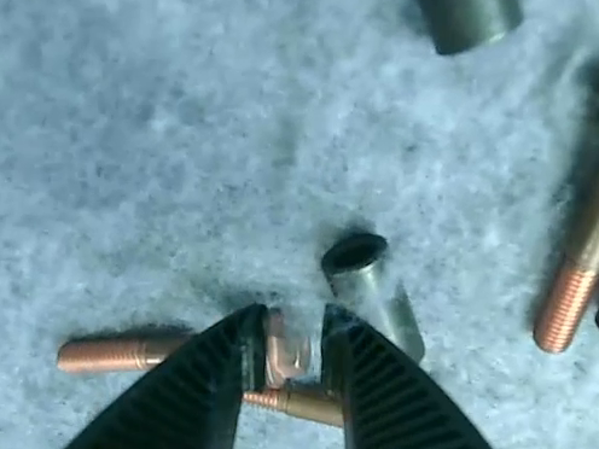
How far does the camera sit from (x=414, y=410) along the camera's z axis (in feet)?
0.309

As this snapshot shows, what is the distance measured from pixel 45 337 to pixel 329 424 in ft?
0.286

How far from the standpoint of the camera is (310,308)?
0.495 feet

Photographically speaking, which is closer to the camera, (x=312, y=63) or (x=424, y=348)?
(x=312, y=63)

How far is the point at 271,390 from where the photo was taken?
15.8 centimetres

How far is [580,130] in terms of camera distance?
0.124 meters

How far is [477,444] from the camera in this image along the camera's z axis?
8.5 centimetres

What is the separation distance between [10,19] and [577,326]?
156mm

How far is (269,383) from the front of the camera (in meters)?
0.154

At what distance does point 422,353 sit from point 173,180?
0.255 feet

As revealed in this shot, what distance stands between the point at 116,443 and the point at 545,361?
0.390 ft

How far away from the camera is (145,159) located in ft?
0.443

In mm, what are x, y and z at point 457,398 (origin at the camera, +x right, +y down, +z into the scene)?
(47, 52, 161)

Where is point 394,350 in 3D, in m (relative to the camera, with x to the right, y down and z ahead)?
(0.019, 0.026, 0.111)

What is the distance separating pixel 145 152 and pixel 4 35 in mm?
39

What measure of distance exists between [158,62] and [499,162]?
8.3 centimetres

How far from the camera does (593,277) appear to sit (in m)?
0.131

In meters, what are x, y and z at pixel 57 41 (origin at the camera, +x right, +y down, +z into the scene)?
(-0.055, -0.041, 0.124)

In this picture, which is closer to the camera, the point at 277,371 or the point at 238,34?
the point at 238,34

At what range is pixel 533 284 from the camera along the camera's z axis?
5.60 inches
